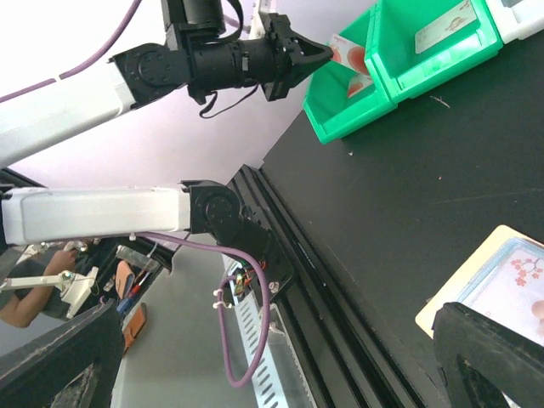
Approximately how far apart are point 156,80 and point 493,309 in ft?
1.242

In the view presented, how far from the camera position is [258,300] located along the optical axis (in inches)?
17.60

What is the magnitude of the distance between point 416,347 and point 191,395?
0.338m

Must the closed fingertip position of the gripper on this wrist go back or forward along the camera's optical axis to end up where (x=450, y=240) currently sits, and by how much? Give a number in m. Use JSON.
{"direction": "forward", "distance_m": 0.196}

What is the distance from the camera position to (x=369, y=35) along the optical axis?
1.446 feet

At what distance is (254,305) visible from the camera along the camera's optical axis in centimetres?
45.3

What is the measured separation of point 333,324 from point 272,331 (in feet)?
0.294

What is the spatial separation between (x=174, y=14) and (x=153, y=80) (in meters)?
0.085

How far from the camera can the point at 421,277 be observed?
0.295 metres

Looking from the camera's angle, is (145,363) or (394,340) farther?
(145,363)

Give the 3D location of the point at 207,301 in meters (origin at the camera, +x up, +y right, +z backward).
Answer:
(-0.166, -0.104, -0.573)

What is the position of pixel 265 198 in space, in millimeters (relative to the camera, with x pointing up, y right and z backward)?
(12, -5, -606)

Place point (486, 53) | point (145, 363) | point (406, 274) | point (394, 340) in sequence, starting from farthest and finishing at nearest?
point (145, 363) → point (486, 53) → point (406, 274) → point (394, 340)

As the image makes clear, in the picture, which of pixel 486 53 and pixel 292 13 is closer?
pixel 486 53

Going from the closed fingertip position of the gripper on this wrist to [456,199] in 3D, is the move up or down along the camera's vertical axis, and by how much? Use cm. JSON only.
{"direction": "up", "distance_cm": 3.9}

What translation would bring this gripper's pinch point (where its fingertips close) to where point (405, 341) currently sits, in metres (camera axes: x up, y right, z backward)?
(-0.081, 0.112, -0.181)

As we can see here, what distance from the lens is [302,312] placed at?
0.386 metres

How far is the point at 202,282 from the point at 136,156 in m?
0.313

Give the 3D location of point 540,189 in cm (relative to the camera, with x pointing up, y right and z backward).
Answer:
(1.2, 21.2, -25.7)

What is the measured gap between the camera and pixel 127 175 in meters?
0.733

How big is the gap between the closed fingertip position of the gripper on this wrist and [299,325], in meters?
0.303

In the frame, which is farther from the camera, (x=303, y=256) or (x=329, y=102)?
(x=329, y=102)

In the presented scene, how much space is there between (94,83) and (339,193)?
0.318 m

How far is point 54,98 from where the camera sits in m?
0.342

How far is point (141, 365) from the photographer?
2.096ft

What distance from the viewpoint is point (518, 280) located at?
8.95 inches

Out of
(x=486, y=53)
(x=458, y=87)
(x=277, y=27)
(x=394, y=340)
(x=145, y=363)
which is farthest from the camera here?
(x=145, y=363)
